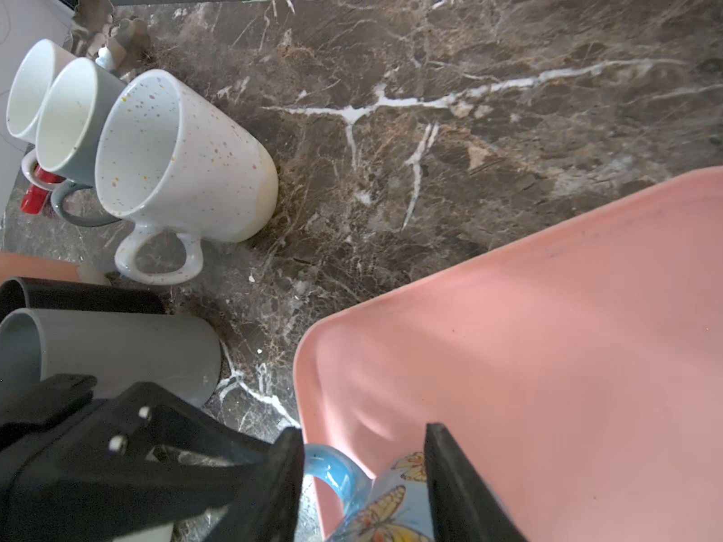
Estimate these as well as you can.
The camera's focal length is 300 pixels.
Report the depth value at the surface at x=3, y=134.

That's 531 mm.

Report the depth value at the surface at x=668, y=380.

That's 139 mm.

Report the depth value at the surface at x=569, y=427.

That's 152 mm.

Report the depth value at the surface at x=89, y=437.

That's 101 mm.

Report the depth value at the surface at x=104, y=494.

That's 88 mm.

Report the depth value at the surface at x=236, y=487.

That's 109 mm.

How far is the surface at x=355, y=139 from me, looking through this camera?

Roughly 235 mm from the viewpoint.

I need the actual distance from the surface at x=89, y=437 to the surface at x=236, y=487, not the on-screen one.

They're about 50 mm apart.

